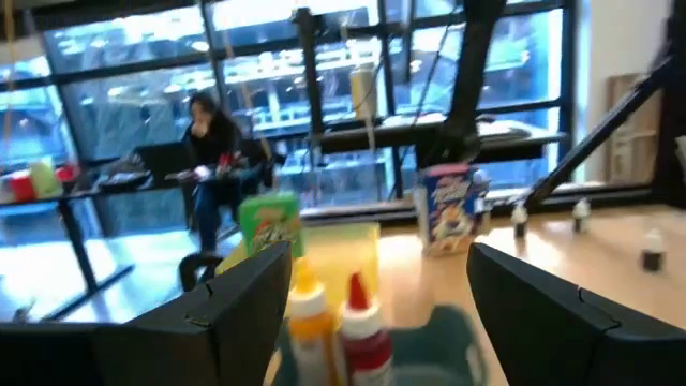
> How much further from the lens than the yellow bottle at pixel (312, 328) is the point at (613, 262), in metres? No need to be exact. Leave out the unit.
0.2
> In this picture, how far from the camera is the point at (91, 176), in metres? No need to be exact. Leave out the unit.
2.2
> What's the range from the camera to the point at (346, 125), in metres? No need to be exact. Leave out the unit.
1.2
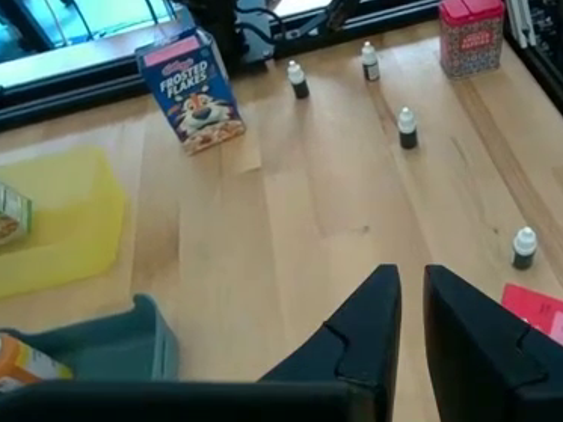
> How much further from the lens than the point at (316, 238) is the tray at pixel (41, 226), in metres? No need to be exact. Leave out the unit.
0.1
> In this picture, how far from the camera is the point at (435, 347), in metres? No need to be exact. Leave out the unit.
0.1
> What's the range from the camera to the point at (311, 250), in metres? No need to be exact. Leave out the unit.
0.5
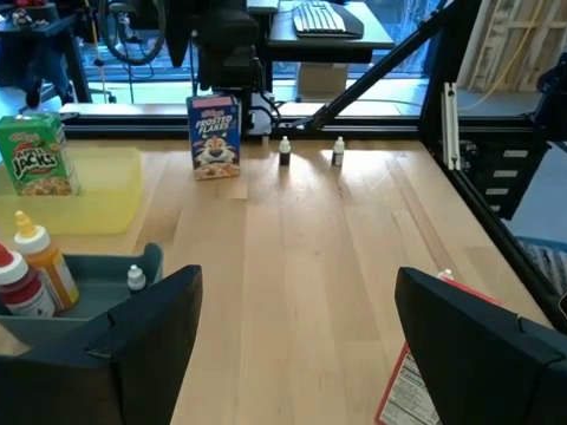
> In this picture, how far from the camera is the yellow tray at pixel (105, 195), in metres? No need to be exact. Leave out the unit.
0.5
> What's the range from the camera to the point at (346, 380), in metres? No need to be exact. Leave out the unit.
0.4
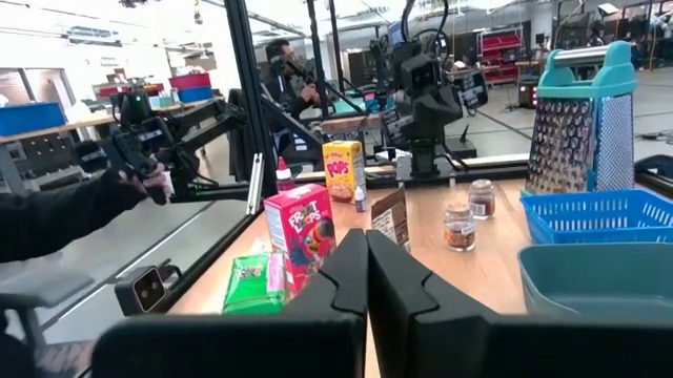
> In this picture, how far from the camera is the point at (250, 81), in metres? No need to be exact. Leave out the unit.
0.7
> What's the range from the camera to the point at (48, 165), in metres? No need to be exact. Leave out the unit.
3.4
